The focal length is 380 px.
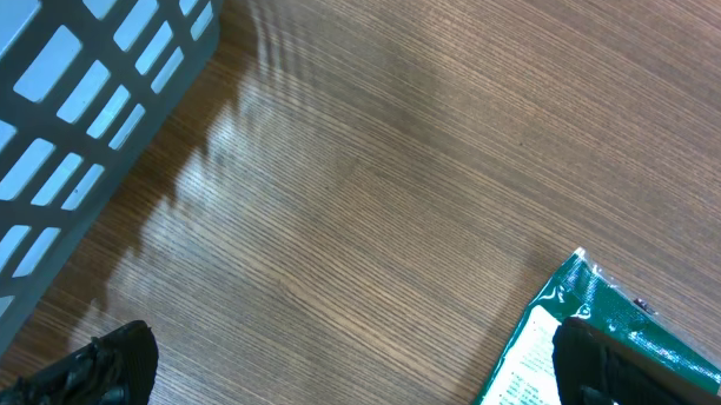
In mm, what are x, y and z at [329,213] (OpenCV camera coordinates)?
(-20, 7, 250)

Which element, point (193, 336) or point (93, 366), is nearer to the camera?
point (93, 366)

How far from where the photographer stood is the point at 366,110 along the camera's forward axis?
0.874 ft

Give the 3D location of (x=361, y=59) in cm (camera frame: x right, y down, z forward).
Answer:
(0.0, -10.2, 27.3)

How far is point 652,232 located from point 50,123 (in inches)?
14.00

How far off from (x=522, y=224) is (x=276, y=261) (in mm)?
168

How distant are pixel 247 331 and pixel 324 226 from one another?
8.0 cm

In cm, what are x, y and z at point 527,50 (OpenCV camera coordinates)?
(12.5, -11.5, 28.9)

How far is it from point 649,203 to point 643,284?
0.194 feet

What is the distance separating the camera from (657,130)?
0.289 meters

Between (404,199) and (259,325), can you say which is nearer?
(259,325)

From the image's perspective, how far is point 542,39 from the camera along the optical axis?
0.292 meters

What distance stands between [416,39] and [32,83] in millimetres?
230

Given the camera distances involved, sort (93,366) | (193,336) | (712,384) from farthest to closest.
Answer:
(712,384)
(193,336)
(93,366)

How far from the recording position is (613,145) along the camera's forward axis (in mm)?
283

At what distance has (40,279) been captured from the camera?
0.203 m

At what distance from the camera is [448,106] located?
0.273 m

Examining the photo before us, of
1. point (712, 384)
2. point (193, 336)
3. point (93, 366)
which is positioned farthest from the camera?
point (712, 384)

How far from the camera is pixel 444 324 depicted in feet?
0.806

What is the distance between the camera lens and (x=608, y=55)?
0.972 feet

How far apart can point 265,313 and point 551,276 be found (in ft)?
0.627

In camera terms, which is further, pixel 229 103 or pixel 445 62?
pixel 445 62

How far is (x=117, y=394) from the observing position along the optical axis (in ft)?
0.253
